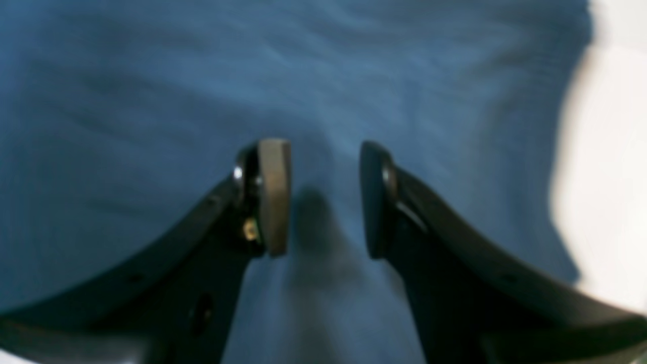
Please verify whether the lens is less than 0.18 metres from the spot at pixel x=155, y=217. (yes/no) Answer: yes
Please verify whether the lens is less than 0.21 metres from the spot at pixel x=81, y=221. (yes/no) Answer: yes
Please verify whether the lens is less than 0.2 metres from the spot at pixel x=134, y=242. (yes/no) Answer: yes
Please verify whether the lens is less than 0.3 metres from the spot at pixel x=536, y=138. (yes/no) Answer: yes
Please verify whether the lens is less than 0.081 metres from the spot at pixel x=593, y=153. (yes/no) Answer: no
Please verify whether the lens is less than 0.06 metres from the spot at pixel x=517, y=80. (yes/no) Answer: no
